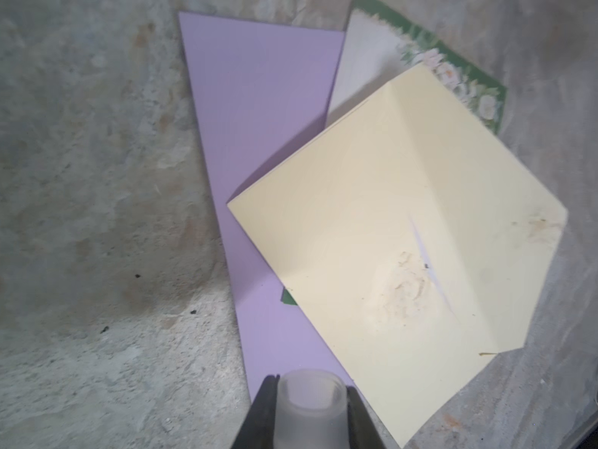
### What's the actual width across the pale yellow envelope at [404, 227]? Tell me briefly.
Around 5.8 inches, I'd say.

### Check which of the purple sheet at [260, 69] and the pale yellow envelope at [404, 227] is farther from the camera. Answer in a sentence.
It's the pale yellow envelope.

